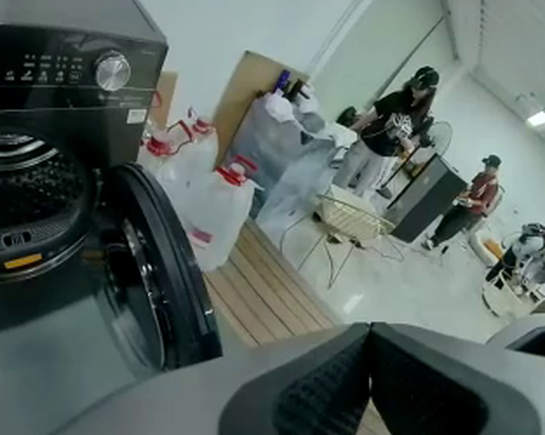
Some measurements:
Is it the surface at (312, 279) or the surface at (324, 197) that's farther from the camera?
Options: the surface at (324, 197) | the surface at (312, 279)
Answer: the surface at (312, 279)
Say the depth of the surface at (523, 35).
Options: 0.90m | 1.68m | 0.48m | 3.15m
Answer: 1.68m
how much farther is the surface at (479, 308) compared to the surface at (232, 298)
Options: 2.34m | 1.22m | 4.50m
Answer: 1.22m
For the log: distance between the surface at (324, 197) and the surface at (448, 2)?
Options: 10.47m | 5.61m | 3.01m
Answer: 3.01m
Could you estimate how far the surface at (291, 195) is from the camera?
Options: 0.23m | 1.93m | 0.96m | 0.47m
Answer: 1.93m
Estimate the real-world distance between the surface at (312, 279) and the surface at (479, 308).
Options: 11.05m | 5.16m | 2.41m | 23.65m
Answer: 2.41m
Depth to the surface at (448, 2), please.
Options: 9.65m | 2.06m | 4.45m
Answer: 2.06m
